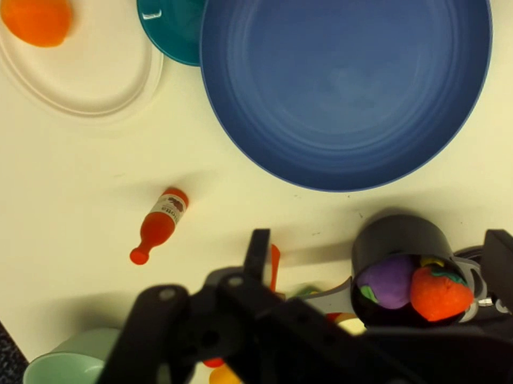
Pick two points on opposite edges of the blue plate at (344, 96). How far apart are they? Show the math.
True size ≈ 24.6 cm
Edges: (207, 96), (479, 96)
Apparent size = 479 - 207 = 272 px
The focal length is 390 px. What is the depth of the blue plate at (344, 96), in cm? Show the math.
Depth = focal length × true size / apparent size = 390 × 24.6 / 272 = 35.3 cm
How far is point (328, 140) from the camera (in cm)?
40.8
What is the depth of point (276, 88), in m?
0.388
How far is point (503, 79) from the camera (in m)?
0.370
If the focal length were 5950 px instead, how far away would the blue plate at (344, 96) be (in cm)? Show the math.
Depth = focal length × true size / apparent size = 5950 × 24.6 / 272 = 538.1 cm
